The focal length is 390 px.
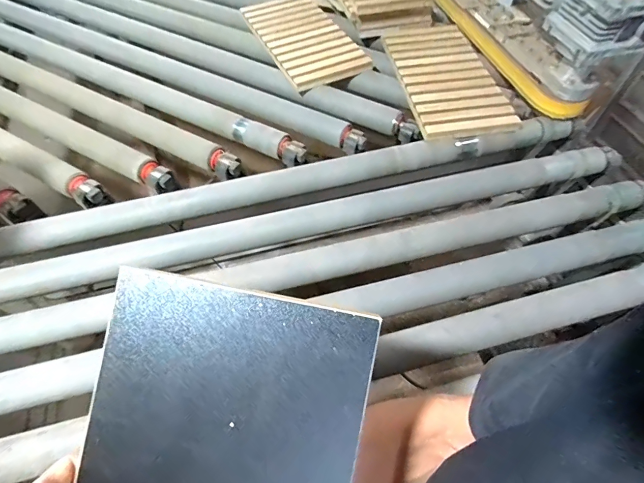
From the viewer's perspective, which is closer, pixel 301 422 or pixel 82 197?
pixel 301 422

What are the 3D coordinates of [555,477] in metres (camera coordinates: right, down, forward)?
(0.144, 0.145, 0.237)

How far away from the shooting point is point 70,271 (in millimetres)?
618

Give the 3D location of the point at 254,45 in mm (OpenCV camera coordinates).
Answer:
(-174, -501, 987)

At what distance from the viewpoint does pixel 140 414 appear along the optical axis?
26.4cm

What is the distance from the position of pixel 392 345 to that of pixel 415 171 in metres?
0.363

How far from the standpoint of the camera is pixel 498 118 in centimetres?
71.5

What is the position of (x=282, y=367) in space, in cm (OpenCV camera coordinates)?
(-2.7, 8.6, 26.5)

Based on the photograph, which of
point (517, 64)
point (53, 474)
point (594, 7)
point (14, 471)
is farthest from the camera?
point (517, 64)

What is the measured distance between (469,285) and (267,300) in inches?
16.43

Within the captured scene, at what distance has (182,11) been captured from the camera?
107.6 centimetres

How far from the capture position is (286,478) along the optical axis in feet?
0.857

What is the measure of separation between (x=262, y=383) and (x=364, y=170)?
1.779ft

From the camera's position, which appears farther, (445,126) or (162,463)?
(445,126)

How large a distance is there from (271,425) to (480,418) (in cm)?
18.6

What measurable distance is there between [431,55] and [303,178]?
426mm

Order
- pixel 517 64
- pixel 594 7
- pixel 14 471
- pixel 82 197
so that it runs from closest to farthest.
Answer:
1. pixel 14 471
2. pixel 594 7
3. pixel 82 197
4. pixel 517 64

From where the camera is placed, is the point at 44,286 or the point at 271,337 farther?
the point at 44,286

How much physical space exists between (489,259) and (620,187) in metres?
0.272

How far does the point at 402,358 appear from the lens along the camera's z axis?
1.719ft

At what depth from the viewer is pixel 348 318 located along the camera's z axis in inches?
10.28

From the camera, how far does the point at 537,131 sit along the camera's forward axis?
0.745m

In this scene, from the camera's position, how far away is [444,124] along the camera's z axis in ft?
2.325
